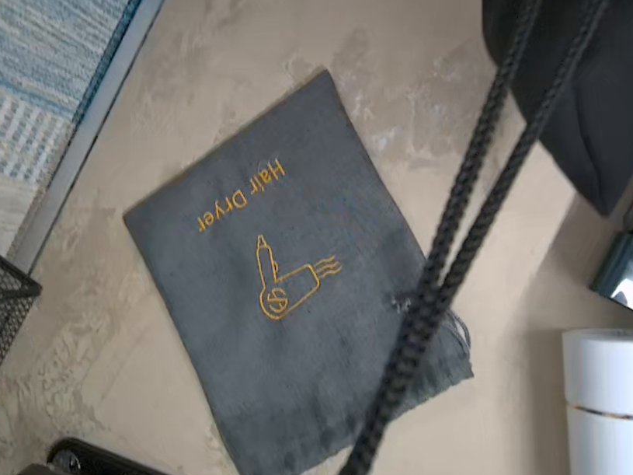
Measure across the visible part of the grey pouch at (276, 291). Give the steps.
Real size ≈ 20.0 cm
Edge pixels: (183, 341), (406, 224)
Size in the image = √((406 - 183)² + (341 - 224)²) = 252 px
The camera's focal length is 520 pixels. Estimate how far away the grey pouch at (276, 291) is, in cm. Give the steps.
Depth = focal length · real size / size in the image = 520 · 20.0 / 252 = 41.3 cm
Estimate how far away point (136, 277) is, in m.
0.46
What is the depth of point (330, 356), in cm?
40.1
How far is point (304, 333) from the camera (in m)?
0.41
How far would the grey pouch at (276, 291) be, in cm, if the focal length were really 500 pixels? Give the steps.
Depth = focal length · real size / size in the image = 500 · 20.0 / 252 = 39.7 cm
